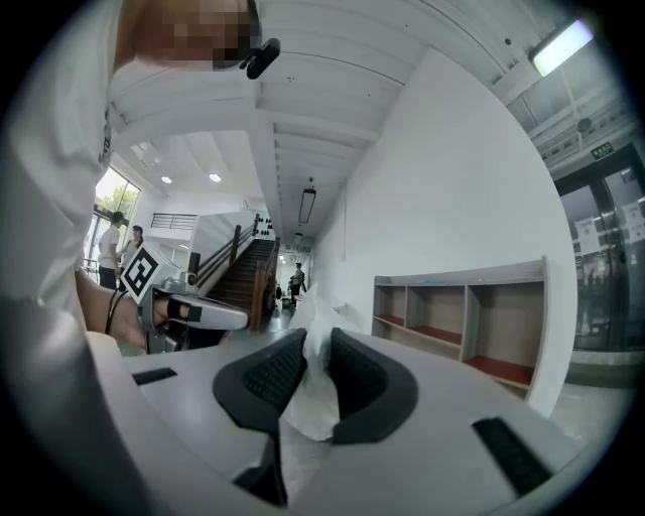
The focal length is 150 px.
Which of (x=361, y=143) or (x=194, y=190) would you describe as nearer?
(x=361, y=143)

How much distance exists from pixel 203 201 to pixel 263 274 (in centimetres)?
448.2

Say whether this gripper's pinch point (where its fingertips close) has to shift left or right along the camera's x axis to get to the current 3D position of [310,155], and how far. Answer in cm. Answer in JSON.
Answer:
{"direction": "left", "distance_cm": 16.5}

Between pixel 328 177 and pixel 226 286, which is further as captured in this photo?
pixel 226 286

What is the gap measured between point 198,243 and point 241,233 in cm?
257.1

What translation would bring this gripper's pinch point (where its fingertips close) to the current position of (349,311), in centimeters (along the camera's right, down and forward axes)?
(30.3, 61.1, 157.2)

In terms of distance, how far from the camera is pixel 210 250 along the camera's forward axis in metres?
3.129

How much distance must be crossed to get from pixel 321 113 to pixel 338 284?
6.899ft

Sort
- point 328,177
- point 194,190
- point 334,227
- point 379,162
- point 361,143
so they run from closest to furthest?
point 379,162
point 361,143
point 328,177
point 334,227
point 194,190

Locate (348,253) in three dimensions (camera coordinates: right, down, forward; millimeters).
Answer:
(319, -13, 1942)

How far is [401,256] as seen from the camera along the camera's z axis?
0.935 metres

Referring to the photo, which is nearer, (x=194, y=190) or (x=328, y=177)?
(x=328, y=177)

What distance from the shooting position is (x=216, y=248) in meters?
3.419

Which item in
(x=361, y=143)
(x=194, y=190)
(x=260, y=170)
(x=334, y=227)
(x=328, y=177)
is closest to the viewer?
(x=361, y=143)

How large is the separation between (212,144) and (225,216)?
191.7 cm

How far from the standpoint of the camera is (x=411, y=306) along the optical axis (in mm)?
668

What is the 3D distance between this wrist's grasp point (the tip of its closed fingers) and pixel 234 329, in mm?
133

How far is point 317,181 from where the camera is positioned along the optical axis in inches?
94.57

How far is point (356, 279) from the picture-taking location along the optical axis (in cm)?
161.4

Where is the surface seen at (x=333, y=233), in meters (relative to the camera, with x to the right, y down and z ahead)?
(0.181, -0.403, 2.854)

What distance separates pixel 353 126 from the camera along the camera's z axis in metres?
1.201

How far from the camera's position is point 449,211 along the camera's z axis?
1.934 ft

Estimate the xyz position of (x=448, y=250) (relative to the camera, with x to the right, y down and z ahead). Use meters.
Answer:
(0.586, -0.019, 0.592)

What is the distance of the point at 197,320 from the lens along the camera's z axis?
0.477 ft

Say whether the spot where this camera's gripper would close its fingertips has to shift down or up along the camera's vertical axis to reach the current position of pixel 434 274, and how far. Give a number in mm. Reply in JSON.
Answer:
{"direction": "down", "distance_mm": 46}

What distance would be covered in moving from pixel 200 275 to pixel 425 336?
378.3cm

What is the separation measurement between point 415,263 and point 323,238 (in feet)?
9.796
